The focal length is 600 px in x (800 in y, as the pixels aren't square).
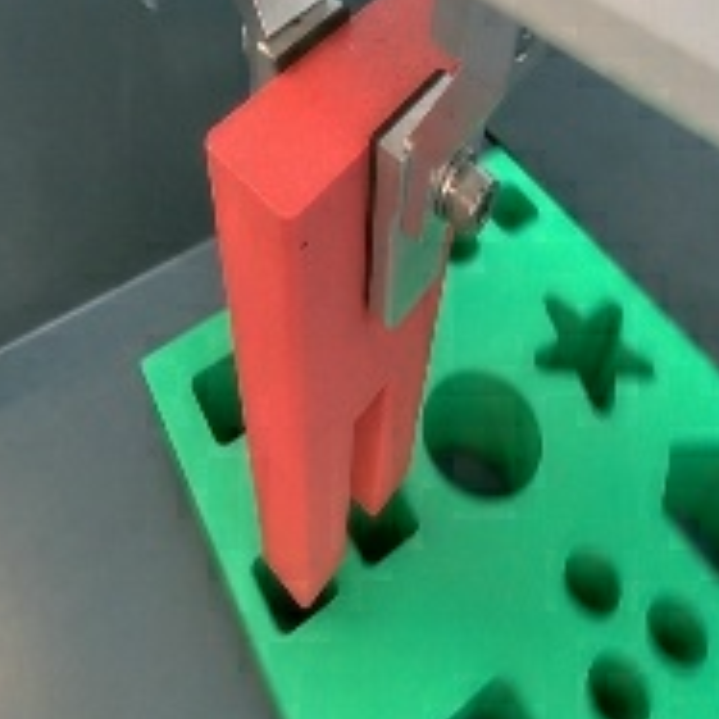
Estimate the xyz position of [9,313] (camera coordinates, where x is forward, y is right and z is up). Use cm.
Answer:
(33.8, -20.6, 2.0)

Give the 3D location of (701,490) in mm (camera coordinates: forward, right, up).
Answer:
(289, 159, -46)

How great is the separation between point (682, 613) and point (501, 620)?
0.072 metres

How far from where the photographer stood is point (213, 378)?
286 millimetres

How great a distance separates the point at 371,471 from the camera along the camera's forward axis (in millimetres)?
208

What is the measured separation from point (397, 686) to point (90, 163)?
0.876ft

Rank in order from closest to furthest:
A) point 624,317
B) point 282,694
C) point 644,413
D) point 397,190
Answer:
point 397,190, point 282,694, point 644,413, point 624,317

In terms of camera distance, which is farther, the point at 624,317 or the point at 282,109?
the point at 624,317

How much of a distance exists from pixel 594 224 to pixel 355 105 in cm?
31.6

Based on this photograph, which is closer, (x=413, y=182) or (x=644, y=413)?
(x=413, y=182)

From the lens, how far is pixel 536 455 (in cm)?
27.2

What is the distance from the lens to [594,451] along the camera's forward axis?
0.875ft

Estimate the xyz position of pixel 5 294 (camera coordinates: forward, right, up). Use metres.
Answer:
(0.333, -0.205, 0.029)

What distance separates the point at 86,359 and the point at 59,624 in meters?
0.120

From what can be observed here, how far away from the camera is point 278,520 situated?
0.186 m

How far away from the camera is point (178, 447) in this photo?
0.259 metres

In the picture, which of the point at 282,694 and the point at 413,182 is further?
the point at 282,694

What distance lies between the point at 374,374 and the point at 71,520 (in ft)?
0.672

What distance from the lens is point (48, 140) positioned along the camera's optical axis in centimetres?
31.6

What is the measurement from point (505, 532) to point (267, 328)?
15.3 centimetres

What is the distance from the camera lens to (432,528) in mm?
246

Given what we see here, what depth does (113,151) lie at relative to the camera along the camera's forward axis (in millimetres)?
337

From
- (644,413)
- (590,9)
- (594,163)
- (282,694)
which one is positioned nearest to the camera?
(590,9)
